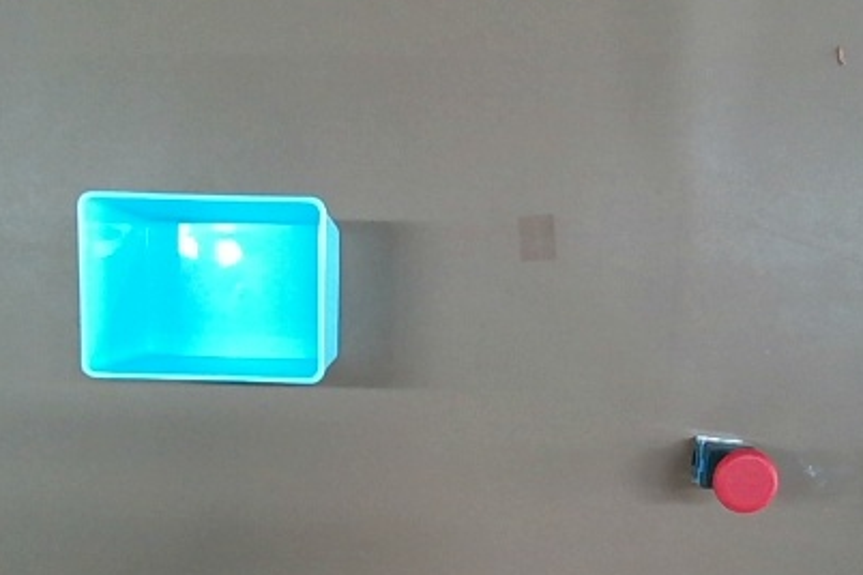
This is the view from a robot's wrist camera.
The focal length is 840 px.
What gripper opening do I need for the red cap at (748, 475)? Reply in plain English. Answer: For the red cap at (748, 475), the width is 0.038 metres.
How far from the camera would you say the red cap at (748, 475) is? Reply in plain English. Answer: The estimated depth of the red cap at (748, 475) from the camera is 0.491 metres.
